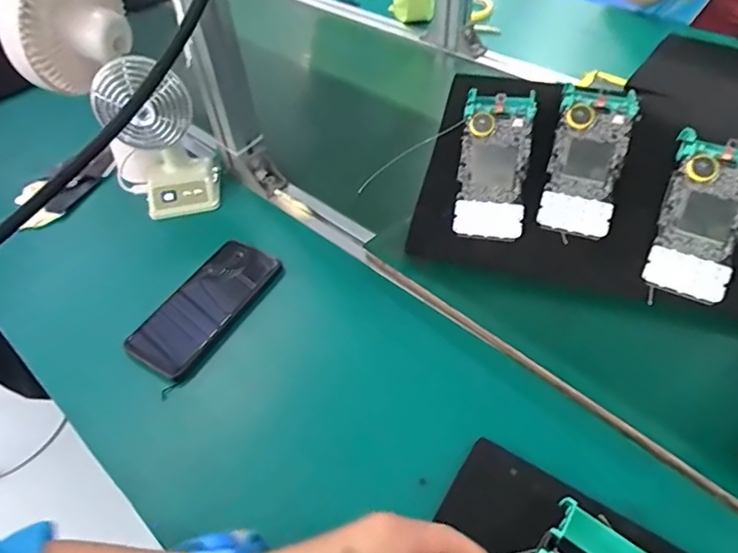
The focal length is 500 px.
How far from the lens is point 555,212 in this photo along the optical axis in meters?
0.501

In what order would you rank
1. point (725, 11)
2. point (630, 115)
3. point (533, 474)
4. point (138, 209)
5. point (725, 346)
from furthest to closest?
point (725, 11) > point (138, 209) > point (630, 115) > point (725, 346) > point (533, 474)

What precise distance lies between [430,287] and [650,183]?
234 millimetres

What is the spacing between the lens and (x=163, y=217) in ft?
2.001

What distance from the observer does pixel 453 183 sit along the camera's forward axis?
52.4cm

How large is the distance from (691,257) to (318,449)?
1.609 feet

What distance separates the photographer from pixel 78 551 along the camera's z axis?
31.3 cm

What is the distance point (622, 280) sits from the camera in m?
0.471

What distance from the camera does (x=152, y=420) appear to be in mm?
637

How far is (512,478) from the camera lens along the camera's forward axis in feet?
1.243

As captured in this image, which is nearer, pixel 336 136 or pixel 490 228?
pixel 490 228

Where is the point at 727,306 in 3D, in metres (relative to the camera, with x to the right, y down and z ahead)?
(0.316, 0.026, 0.442)

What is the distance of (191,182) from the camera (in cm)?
60.2

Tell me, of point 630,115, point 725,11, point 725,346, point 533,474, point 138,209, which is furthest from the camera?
point 725,11

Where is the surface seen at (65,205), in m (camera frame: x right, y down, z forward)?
(-0.387, -0.090, 0.641)

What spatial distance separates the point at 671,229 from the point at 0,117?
0.989m

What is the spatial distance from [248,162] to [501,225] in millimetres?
315

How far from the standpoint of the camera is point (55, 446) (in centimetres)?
129.0

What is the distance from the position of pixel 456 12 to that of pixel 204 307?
24.41 inches

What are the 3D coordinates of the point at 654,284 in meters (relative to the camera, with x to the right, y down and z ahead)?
(0.262, 0.007, 0.460)

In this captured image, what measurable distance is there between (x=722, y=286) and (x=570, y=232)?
0.136 meters

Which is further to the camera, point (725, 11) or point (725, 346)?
point (725, 11)

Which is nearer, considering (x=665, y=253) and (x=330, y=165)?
(x=665, y=253)
